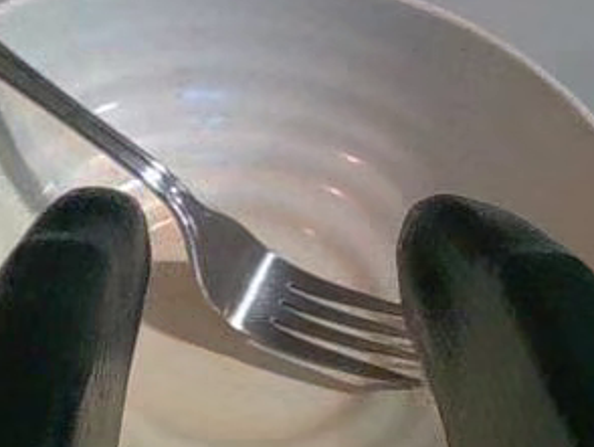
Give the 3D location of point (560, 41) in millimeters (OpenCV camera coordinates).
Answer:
(110, -77, 355)

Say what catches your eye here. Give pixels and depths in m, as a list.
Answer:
- shiny silver fork (85,124): 0.183 m

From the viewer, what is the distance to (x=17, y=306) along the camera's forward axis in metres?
0.07

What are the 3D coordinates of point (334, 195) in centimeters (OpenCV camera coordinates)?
(0.9, -0.7, 22.3)

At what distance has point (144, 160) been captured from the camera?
0.615ft

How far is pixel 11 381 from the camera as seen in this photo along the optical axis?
0.06m

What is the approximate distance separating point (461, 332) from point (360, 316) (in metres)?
0.12

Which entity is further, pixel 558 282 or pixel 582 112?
pixel 582 112

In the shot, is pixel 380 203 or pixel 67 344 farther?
pixel 380 203

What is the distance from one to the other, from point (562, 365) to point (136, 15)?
0.17 meters

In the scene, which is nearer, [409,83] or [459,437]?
[459,437]

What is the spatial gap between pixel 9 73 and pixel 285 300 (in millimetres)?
84

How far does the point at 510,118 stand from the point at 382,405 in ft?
0.24

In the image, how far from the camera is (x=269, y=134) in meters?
0.23

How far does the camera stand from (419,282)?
0.10 metres

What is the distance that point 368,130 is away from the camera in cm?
22.4

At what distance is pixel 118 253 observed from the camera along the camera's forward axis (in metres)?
0.09

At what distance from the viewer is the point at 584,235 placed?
17.9cm
